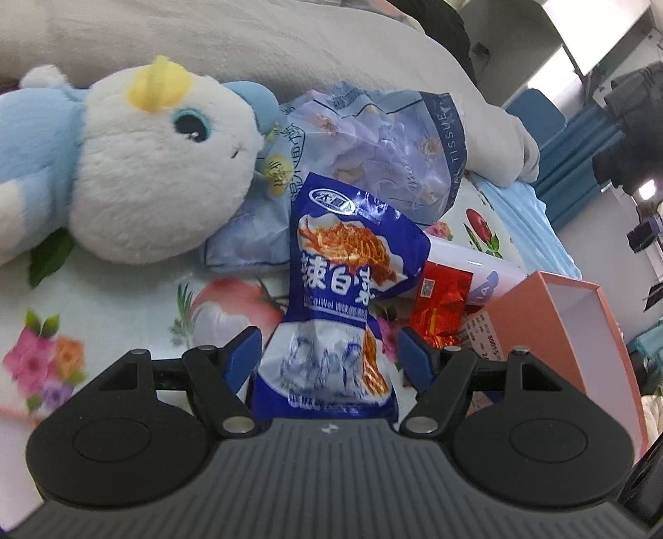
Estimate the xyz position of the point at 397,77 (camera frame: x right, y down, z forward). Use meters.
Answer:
(0.102, -0.286, 0.416)

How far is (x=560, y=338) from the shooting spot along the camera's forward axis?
0.175 metres

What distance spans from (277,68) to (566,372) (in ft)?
1.207

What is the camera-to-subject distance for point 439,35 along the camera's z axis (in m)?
0.765

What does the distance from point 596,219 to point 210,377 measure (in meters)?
2.588

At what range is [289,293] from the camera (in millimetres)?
204

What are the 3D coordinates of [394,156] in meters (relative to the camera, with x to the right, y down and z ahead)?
(0.050, -0.083, 0.236)

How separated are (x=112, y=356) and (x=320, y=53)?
363 millimetres

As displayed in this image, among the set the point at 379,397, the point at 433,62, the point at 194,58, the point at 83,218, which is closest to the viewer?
the point at 83,218

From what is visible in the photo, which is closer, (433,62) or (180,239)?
(180,239)

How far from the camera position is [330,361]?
0.178 metres

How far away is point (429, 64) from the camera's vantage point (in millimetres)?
537

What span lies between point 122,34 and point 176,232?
0.760 feet

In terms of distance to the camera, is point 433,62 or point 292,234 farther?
point 433,62

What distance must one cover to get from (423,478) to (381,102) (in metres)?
0.283

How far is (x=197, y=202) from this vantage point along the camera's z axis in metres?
0.142

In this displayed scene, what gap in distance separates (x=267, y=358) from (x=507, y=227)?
0.532 m

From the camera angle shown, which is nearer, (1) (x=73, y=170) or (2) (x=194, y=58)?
(1) (x=73, y=170)

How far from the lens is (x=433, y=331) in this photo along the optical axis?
9.43 inches

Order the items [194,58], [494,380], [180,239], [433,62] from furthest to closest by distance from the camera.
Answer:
[433,62], [194,58], [180,239], [494,380]

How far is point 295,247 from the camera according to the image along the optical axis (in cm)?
19.9

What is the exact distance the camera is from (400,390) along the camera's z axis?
0.223m

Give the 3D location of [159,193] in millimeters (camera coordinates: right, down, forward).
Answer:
(-79, -31, 124)
